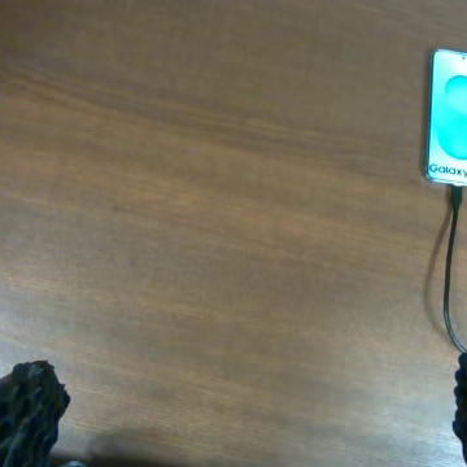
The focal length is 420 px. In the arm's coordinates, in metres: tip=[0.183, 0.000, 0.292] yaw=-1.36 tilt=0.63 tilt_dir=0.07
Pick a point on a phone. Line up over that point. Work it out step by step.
Phone: at (462, 112)
Going straight down, the gripper lands at: (228, 322)
Offset right in the picture ~ 0.240 m
Offset up in the picture ~ 0.221 m
Picture right, in the arm's axes = (cos(yaw), sin(yaw)) = (cos(-1.36), sin(-1.36)) = (0.209, -0.978)
Picture up, in the arm's axes = (-sin(yaw), cos(yaw)) = (0.978, 0.209)
Move = offset right * picture right + offset up * picture up = 0.240 * (0.209, -0.978) + 0.221 * (0.978, 0.209) = (0.266, -0.189) m
New position = tip + move = (0.183, 0.000) + (0.266, -0.189) = (0.449, -0.189) m
Length of the move = sqrt(0.266**2 + (-0.189)**2) = 0.326 m
Already lined up (within 0.02 m)? 0.326 >= 0.02, so no
